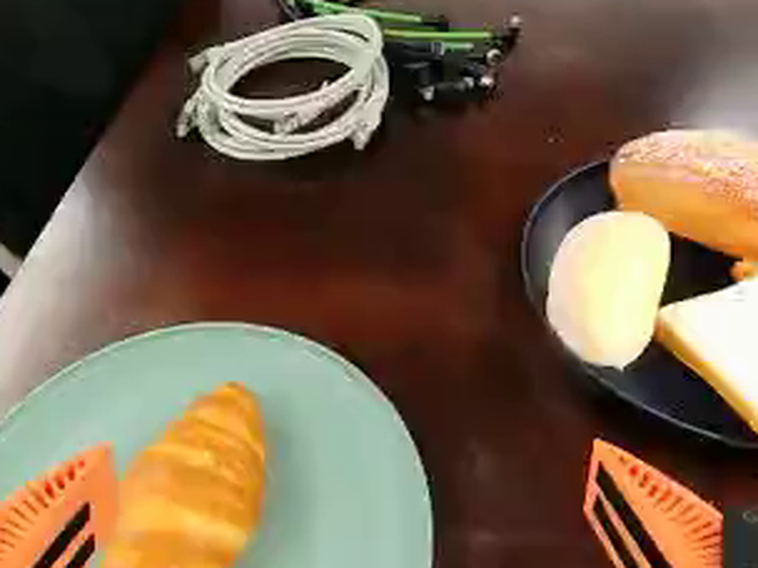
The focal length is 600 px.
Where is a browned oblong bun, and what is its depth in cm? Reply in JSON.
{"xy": [726, 190], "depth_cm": 36.2}
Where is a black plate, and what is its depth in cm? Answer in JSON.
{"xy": [659, 387], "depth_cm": 33.9}
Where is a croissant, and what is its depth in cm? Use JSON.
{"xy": [193, 489], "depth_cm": 27.9}
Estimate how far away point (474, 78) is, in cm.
55.7
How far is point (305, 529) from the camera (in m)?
0.303
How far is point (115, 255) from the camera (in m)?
0.449
